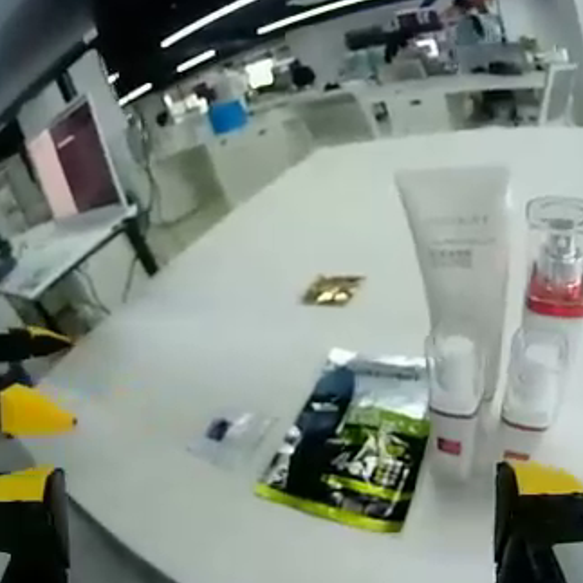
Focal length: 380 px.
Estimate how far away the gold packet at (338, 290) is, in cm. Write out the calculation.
Actual size ~ 6.5 cm
Edge pixels: (305, 290), (356, 290)
Apparent size = 356 - 305 = 51 px
Distance = focal length * actual size / apparent size = 380 * 6.5 / 51 = 48.4 cm
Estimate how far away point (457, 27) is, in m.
2.976
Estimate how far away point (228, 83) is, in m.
3.844
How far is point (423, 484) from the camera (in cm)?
22.6
